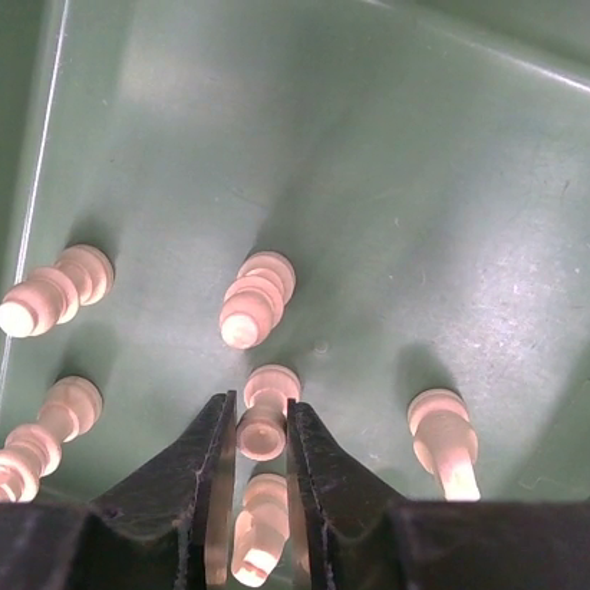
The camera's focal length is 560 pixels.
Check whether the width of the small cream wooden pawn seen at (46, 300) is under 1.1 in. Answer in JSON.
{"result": true}

